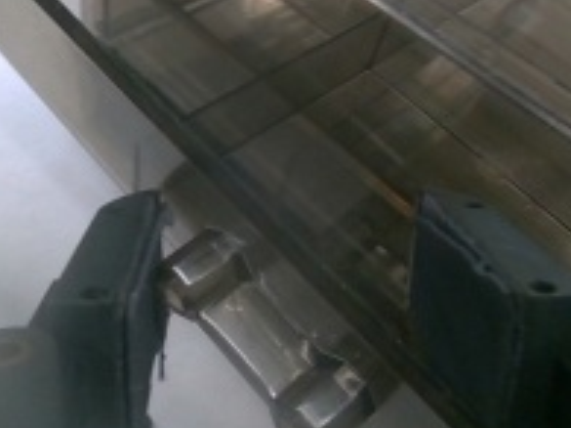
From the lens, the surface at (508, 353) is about 7.5cm away.
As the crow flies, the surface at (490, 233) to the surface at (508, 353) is 1.7cm.
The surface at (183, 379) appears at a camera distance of 16.9cm.
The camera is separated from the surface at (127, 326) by 6.9cm.
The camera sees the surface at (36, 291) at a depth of 17.3cm.
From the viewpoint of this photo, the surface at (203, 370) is 17.1cm away.
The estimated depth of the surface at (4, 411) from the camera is 5.6cm.
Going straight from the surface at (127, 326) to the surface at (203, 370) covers 10.7cm.
